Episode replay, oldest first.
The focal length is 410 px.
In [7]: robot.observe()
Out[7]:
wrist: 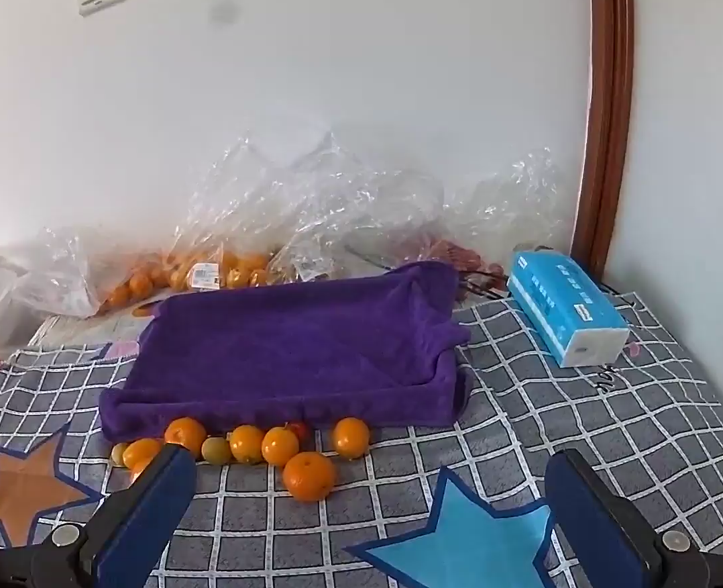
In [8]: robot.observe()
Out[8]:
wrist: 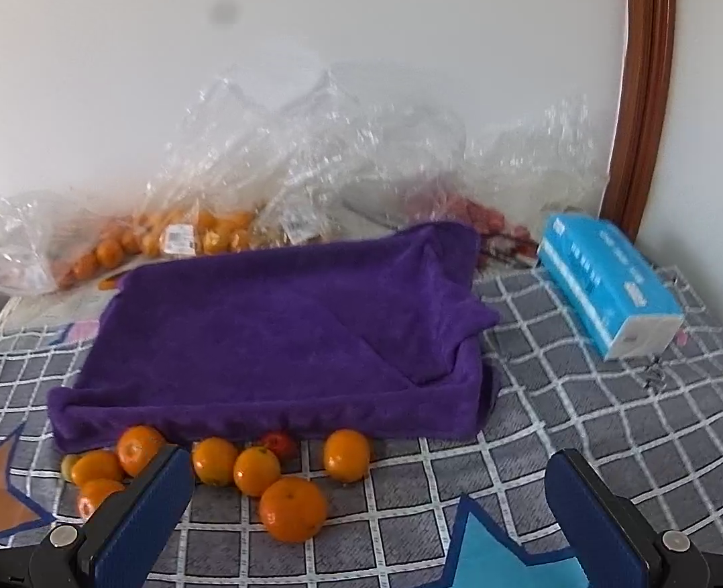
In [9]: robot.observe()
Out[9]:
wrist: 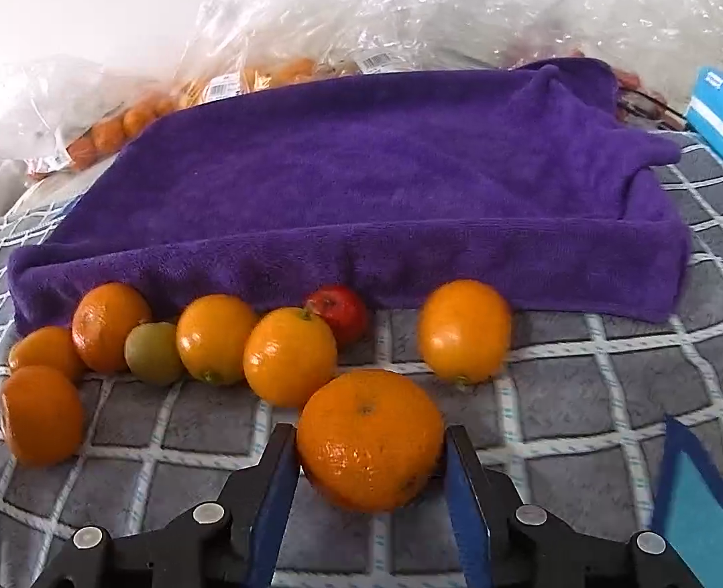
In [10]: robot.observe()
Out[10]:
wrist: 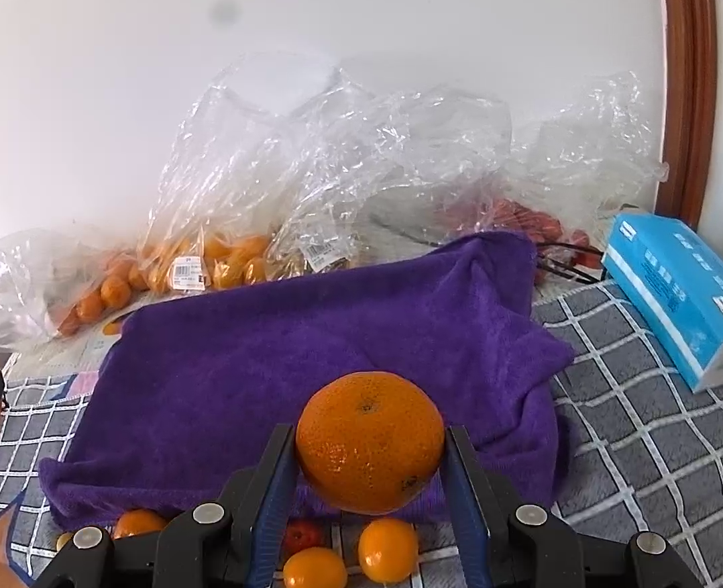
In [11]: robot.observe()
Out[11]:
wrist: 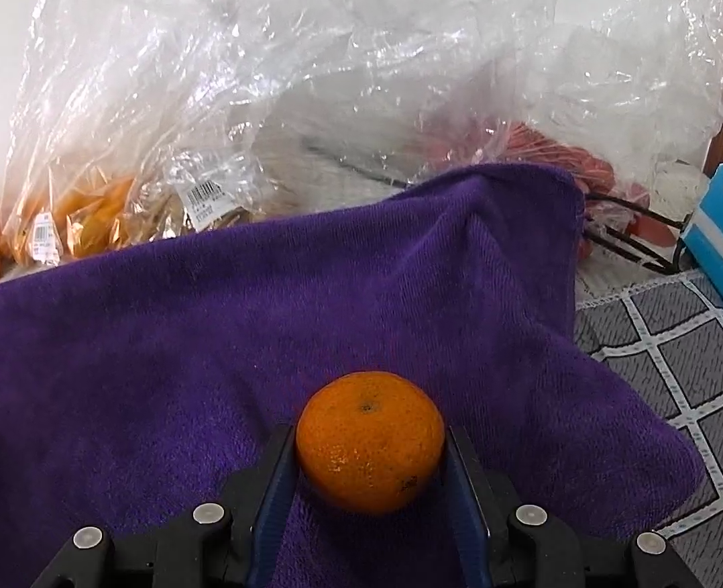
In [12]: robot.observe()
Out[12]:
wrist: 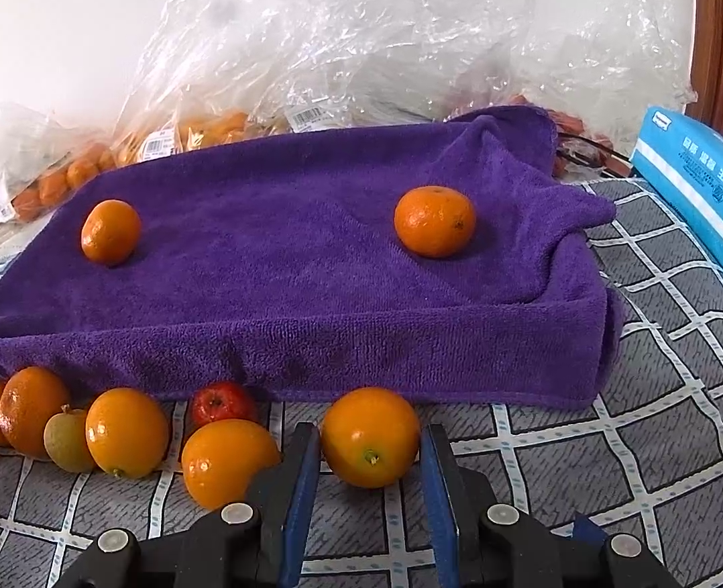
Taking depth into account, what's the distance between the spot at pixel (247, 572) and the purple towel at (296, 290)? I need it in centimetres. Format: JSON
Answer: {"value_cm": 15}
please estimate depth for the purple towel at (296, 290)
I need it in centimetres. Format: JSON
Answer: {"value_cm": 20}
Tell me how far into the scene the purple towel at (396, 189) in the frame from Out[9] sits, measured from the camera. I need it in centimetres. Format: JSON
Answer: {"value_cm": 22}
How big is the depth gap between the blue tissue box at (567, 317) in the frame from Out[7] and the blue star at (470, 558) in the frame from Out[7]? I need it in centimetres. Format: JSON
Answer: {"value_cm": 15}
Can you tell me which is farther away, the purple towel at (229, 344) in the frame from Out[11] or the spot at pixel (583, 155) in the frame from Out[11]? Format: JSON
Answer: {"value": "spot at pixel (583, 155) in the frame from Out[11]"}
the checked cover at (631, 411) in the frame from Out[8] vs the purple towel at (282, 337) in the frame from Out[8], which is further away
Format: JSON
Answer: {"value": "purple towel"}
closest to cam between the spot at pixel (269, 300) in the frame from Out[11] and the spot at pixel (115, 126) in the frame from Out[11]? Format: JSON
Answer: {"value": "spot at pixel (269, 300) in the frame from Out[11]"}
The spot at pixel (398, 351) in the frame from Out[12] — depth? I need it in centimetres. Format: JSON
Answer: {"value_cm": 14}
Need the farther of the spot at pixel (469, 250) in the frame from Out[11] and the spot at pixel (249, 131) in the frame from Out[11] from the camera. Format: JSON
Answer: {"value": "spot at pixel (249, 131) in the frame from Out[11]"}
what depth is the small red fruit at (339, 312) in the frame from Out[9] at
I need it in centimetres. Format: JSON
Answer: {"value_cm": 15}
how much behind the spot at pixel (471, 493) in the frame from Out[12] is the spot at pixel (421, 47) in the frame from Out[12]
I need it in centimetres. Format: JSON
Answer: {"value_cm": 19}
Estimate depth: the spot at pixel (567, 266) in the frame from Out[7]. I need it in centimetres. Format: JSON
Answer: {"value_cm": 47}
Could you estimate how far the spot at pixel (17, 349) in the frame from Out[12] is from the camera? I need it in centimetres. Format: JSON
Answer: {"value_cm": 14}
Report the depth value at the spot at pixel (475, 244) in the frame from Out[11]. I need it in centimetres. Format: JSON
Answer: {"value_cm": 16}
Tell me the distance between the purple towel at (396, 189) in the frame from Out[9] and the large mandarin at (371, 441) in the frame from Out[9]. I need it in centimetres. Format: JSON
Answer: {"value_cm": 15}
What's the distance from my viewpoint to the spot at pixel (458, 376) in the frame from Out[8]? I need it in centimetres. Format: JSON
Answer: {"value_cm": 29}
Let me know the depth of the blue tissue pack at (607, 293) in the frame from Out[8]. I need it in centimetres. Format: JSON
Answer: {"value_cm": 31}
